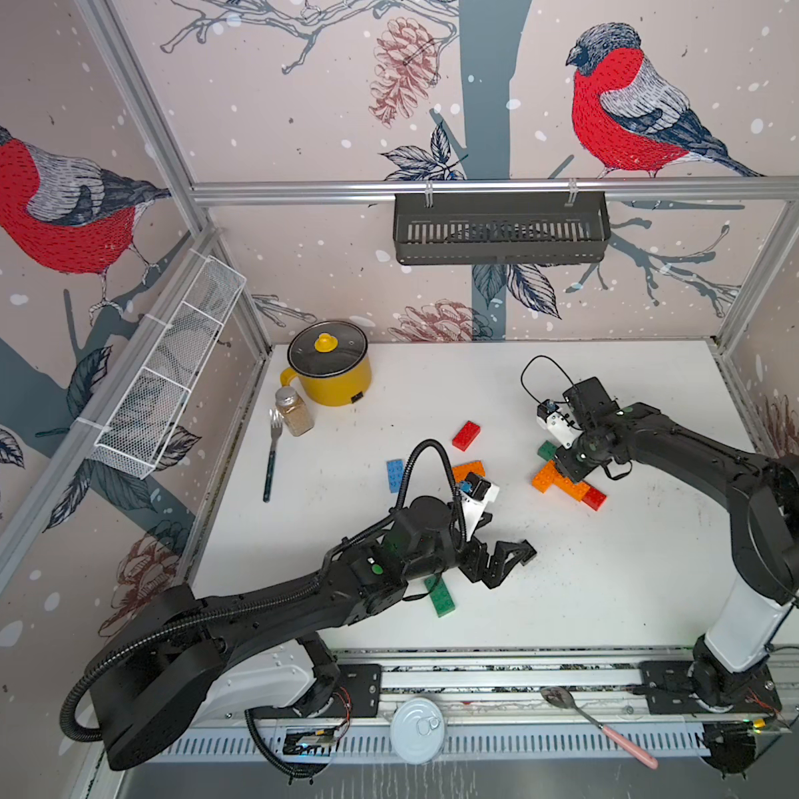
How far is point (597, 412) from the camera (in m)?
0.746
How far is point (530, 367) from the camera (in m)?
0.833
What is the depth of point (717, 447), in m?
0.562
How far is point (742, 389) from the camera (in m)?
1.196
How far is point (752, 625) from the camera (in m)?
0.570
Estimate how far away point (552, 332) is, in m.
1.254
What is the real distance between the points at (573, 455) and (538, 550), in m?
0.198
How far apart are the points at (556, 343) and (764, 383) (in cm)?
48.6
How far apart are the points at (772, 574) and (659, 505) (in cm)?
47.5
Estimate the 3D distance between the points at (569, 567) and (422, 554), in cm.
36.2
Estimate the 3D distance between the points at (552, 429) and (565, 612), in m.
0.314
